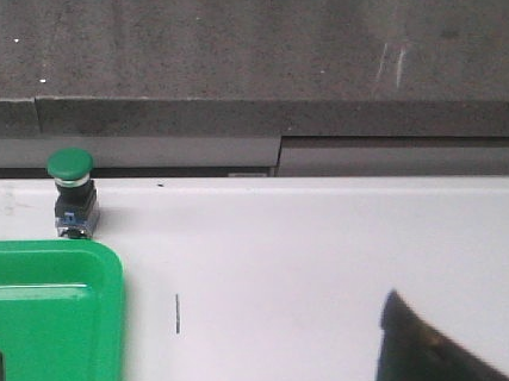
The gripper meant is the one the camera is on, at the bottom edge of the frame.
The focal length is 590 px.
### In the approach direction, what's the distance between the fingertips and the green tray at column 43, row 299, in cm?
~31.1 centimeters.

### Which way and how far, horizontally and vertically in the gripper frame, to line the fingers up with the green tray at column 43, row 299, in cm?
Left by 10.9 centimeters, down by 16.5 centimeters.

